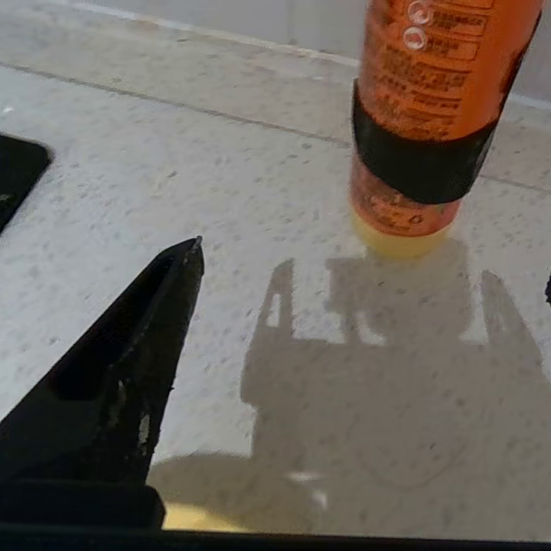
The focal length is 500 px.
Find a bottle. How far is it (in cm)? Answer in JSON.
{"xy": [445, 44], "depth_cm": 14.2}
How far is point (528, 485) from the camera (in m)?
0.193
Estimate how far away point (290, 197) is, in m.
0.263
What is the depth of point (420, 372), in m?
0.214
